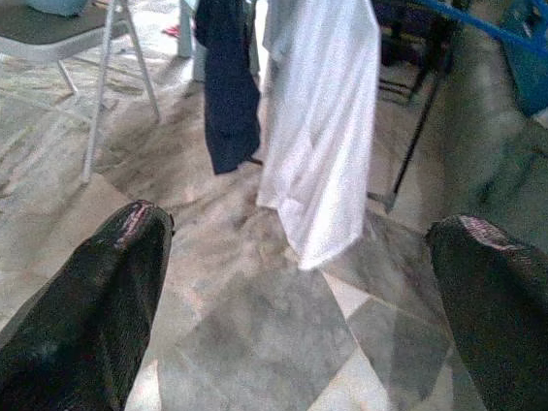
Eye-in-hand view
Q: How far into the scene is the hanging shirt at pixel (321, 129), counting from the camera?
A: 69.8 cm
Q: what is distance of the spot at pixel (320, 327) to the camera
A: 91.1 cm
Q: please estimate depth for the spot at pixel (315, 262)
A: 78.9 cm
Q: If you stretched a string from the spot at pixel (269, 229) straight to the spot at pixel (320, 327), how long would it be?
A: 32.2 cm
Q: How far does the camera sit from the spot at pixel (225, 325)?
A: 89.2 cm
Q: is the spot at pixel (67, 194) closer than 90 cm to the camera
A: nope
